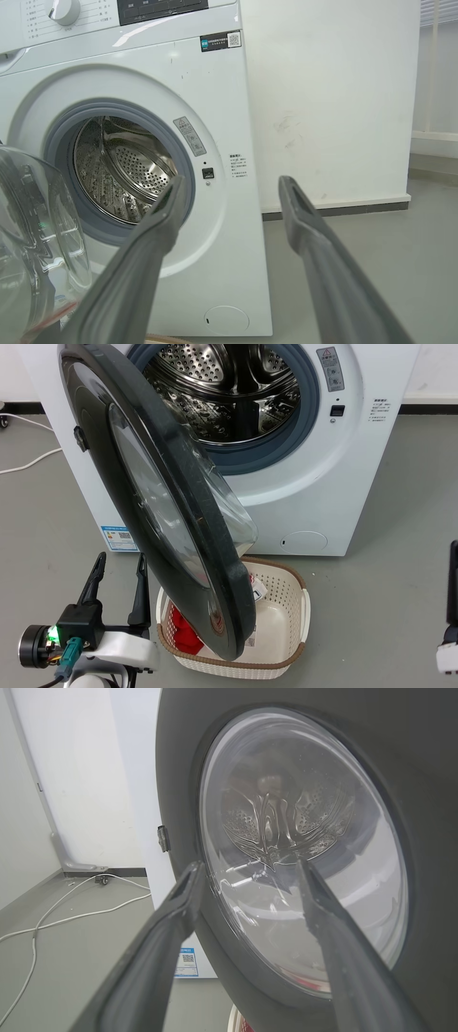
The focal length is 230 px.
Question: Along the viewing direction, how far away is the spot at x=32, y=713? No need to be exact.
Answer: 91 cm.

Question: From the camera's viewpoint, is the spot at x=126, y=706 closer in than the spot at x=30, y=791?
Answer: Yes.

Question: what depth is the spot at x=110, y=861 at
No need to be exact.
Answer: 120 cm.

